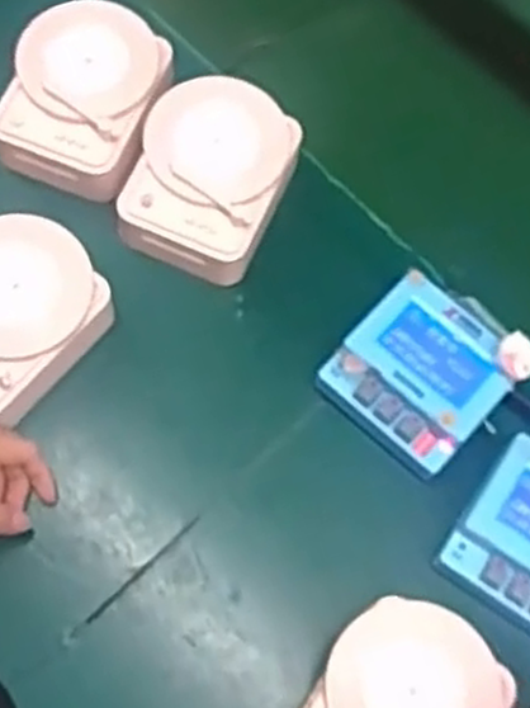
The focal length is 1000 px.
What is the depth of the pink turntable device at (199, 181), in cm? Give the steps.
Edges: (249, 82), (168, 264)
True span ≈ 14.4 cm
Span in pixels = √((249 - 168)² + (264 - 82)²) = 199 px
Depth = focal length · true span / span in pixels = 1000 · 14.4 / 199 = 72.4 cm
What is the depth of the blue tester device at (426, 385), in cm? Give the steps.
Edges: (359, 322), (481, 425)
True span ≈ 10.8 cm
Span in pixels = √((481 - 359)² + (425 - 322)²) = 160 px
Depth = focal length · true span / span in pixels = 1000 · 10.8 / 160 = 67.5 cm
